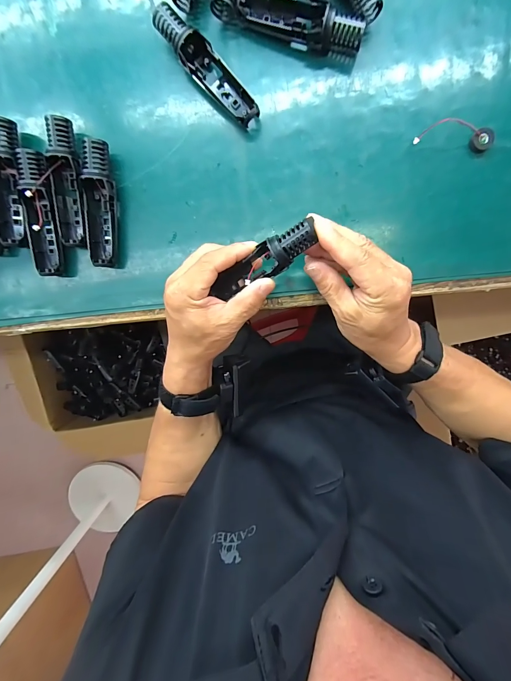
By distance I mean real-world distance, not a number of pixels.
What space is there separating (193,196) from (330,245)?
0.562 ft

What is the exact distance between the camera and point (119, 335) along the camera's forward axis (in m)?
0.866

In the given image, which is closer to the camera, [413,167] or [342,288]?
[342,288]

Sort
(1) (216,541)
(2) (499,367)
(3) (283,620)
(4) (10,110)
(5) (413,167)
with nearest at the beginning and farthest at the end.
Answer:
(3) (283,620) → (1) (216,541) → (5) (413,167) → (4) (10,110) → (2) (499,367)

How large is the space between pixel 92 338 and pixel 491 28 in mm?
997

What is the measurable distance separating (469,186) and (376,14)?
18.6 centimetres

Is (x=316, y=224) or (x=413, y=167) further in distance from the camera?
(x=413, y=167)

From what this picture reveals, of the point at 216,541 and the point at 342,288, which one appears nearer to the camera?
the point at 216,541

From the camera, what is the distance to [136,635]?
7.96 inches

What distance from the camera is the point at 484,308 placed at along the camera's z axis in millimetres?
847

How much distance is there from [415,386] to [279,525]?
0.643 feet

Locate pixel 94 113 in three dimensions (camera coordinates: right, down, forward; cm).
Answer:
(-16.7, -24.0, 32.7)

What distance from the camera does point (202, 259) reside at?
0.272 m

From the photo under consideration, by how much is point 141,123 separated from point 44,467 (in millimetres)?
1836

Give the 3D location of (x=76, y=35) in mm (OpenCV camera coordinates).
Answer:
(-181, -313, 317)

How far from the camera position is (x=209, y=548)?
23.8cm

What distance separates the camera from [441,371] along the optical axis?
0.977 feet

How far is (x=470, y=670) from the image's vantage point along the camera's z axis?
0.129 meters

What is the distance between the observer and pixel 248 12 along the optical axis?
0.285 metres

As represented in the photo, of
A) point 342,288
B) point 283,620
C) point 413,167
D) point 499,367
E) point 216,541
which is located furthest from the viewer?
point 499,367

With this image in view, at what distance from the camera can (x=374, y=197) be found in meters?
0.314

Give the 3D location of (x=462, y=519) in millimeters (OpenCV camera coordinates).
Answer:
(144, 123, 205)

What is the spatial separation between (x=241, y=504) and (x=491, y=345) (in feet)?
3.371
